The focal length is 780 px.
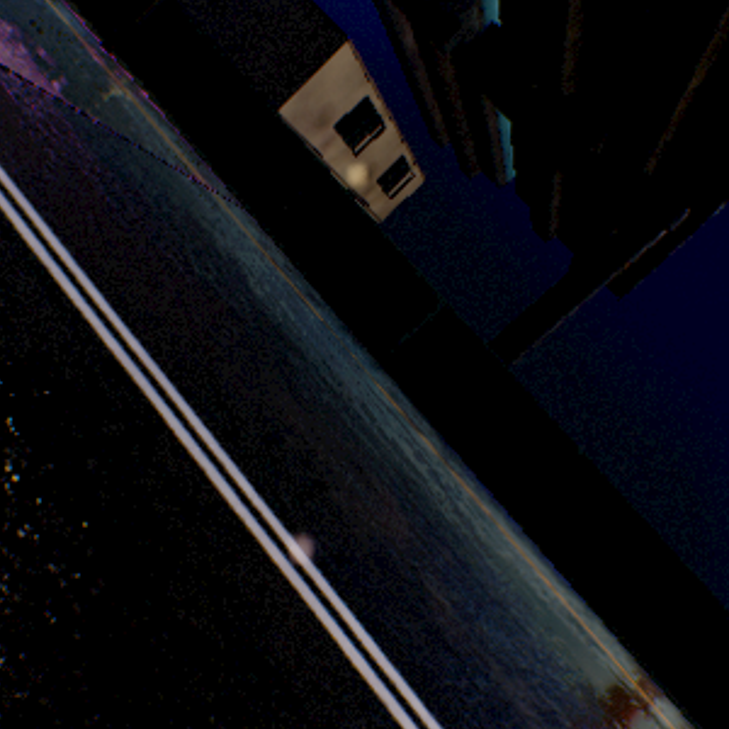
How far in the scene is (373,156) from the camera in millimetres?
31557

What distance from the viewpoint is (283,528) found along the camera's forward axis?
13.8 feet

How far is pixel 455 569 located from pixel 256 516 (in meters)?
2.95

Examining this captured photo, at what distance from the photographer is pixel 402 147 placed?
33.0m

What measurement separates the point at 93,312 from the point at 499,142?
79.9m

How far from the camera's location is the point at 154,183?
7.92m

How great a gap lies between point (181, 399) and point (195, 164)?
777cm

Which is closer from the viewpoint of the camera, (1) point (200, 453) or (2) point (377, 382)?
(1) point (200, 453)

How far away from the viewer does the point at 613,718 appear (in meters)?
7.26

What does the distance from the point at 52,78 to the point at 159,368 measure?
4.75 m

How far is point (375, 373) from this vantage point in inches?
419

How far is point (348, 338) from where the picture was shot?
10915 mm

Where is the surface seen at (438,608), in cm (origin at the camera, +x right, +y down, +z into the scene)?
(49, 165, 539)

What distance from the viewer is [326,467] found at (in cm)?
564

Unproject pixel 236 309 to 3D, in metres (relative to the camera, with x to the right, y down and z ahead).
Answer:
(-1.16, -0.50, 6.88)

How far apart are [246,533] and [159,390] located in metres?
0.95

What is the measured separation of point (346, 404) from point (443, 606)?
264 centimetres

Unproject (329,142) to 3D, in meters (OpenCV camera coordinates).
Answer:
(-1.34, -8.00, 27.50)

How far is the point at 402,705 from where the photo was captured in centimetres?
383

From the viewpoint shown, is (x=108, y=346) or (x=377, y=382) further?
(x=377, y=382)
